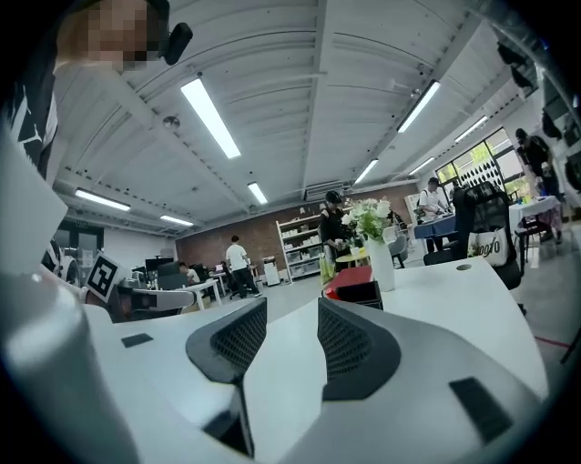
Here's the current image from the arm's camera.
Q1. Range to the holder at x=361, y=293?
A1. about 26 centimeters

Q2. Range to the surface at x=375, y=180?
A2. about 463 centimeters

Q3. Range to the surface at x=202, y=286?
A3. about 200 centimeters

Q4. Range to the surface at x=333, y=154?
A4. about 300 centimeters

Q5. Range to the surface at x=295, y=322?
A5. about 40 centimeters

